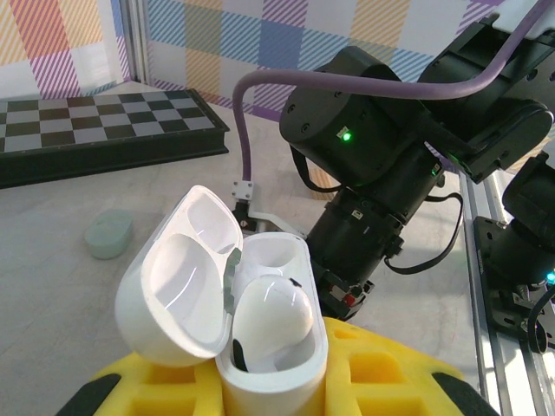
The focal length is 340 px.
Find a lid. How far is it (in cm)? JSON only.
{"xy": [193, 256], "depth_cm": 7.1}
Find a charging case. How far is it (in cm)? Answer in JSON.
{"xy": [184, 283], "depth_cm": 6.4}
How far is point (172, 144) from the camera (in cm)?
51.1
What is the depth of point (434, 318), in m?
0.35
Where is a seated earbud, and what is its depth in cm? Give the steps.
Pixel: (272, 320)
Edges: (233, 323), (312, 323)
Size in pixels = 312 - 233 = 79 px
Physical size ~ 1.4 cm
Depth = focal length * physical size / size in pixels = 340 * 1.4 / 79 = 6.0 cm
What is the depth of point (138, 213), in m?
0.42
